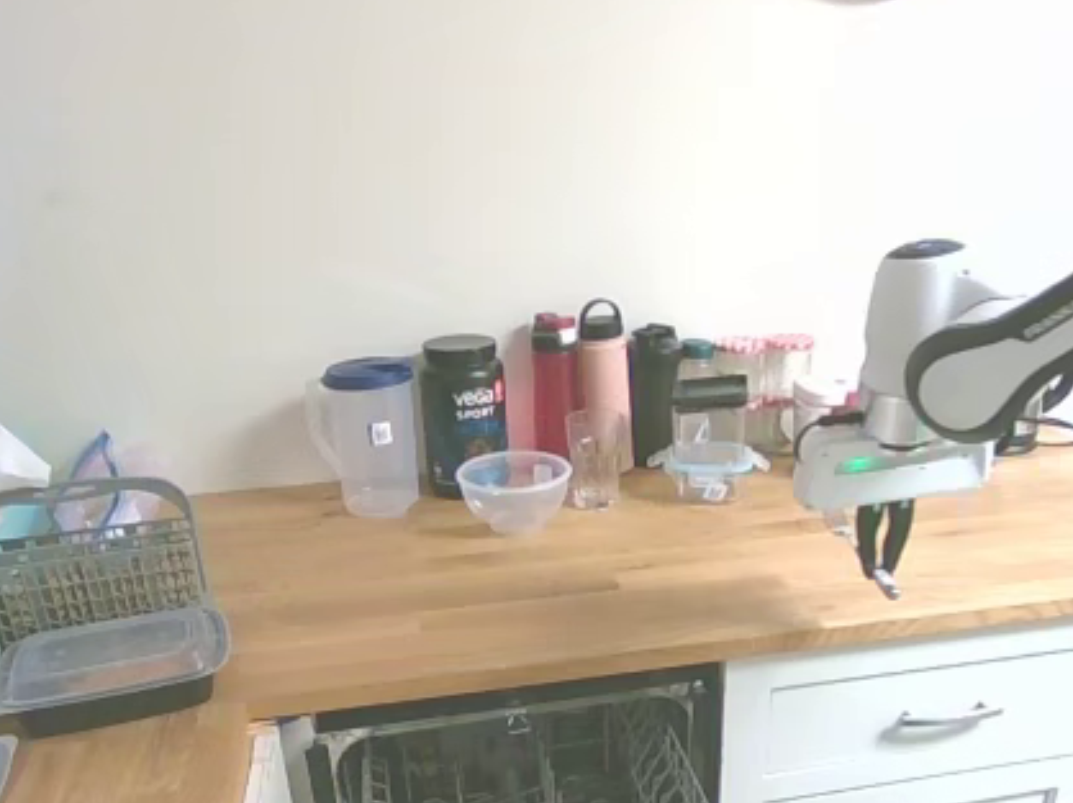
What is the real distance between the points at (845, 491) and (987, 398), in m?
0.22
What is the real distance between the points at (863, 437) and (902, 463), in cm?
5.3
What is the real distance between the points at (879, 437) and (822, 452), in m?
0.05
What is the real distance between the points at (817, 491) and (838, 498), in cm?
2.5
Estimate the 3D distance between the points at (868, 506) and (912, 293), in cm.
22.8
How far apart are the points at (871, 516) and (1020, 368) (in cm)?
27.8
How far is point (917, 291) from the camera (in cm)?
89.2
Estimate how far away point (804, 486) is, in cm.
100.0
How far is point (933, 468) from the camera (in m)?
1.01
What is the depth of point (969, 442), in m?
0.84
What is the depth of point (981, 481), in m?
1.03
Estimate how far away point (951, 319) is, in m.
0.90
